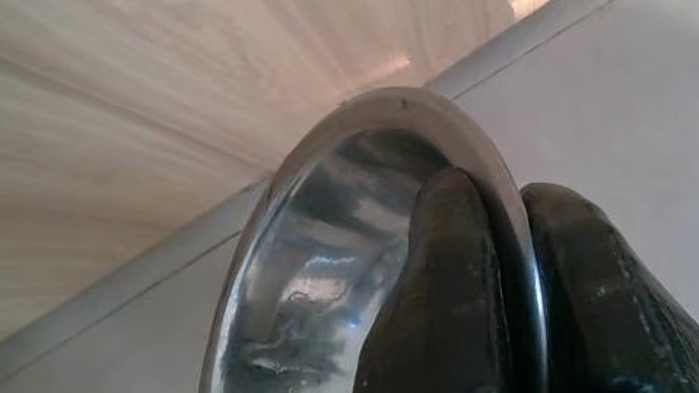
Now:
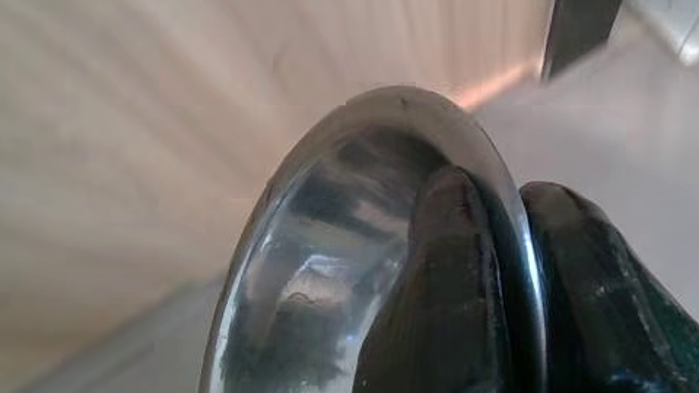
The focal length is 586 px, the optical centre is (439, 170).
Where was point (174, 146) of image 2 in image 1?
[283, 15]
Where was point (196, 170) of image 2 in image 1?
[300, 45]
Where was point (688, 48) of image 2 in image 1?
out of view
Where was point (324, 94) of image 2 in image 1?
out of view
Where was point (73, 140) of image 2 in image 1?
[190, 0]
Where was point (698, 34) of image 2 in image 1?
out of view
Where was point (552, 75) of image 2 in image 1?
out of view
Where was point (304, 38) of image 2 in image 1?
out of view
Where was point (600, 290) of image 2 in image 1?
on the gripper
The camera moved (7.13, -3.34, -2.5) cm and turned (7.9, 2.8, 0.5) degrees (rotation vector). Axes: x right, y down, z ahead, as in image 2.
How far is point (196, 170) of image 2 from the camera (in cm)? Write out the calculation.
Same point in image 1: (300, 45)
Lens distortion: small
Corrected for the turn = (300, 45) rotated by (-7.9, -2.8, -0.5) degrees = (272, 128)
Disparity in x = 272 - 196 = 76 px
Pixels from centre = 272 - 439 = -167 px
Depth = (focal length × move right - pixels from centre × move ahead) / disparity = (586 × 7.13 - (-167) × (-2.5)) / 76 = (4178.18 - 417.5) / 76 = 3760.68 / 76 = 49.5 cm
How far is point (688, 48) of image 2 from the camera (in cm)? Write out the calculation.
Same point in image 1: out of view, so can't triangulate
Depth by eye ≈ 73.1 cm
